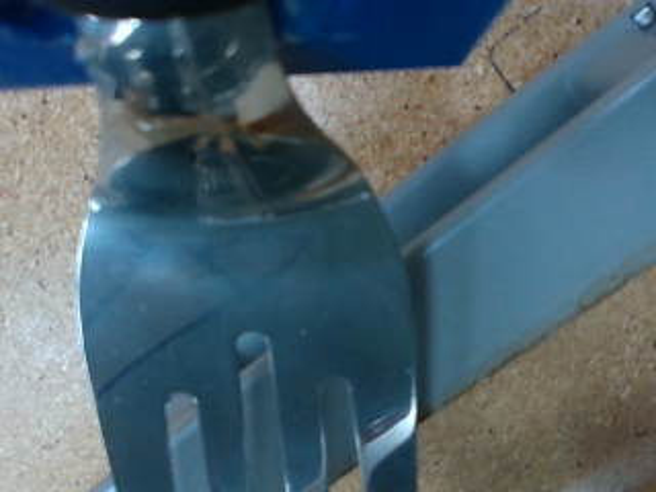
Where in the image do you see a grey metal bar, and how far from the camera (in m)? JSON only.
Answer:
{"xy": [544, 195], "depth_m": 0.088}

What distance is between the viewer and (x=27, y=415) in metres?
0.181

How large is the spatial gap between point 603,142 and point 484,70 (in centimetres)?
6.8

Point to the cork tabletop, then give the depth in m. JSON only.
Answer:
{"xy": [42, 247], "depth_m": 0.170}

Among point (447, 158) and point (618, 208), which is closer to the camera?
point (618, 208)

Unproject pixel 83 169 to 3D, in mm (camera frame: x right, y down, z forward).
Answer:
(-66, -19, 164)

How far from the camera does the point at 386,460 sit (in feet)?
0.286

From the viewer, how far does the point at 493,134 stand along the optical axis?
0.413 ft

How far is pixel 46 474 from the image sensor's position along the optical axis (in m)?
0.185

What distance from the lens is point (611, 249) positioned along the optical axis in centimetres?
9.0

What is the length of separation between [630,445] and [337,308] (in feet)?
0.394

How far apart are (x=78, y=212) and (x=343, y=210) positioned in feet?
0.364

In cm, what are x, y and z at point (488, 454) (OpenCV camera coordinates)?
(4.0, 5.6, 16.8)

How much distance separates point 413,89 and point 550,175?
0.228 feet

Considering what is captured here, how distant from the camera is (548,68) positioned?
0.124m

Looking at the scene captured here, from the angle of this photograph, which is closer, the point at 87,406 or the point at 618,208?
the point at 618,208

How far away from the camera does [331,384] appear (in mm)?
85

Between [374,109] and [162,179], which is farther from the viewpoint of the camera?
[374,109]

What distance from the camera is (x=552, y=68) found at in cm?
12.3

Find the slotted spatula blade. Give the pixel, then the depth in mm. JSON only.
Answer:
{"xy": [247, 267], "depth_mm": 79}
